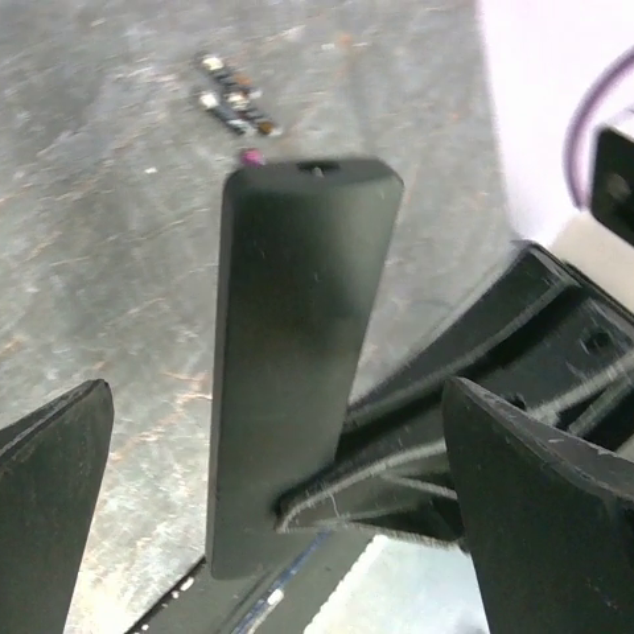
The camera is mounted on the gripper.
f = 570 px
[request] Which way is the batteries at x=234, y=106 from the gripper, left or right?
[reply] Left.
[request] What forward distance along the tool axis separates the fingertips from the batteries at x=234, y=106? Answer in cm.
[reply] It's 23.8 cm.
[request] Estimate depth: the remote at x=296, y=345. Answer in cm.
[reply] Estimated at 13.3 cm.
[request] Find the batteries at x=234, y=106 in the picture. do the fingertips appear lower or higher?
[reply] In the picture, the fingertips appear lower than the batteries at x=234, y=106.
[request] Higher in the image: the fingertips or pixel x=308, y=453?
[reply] In the image, the fingertips appear higher than pixel x=308, y=453.
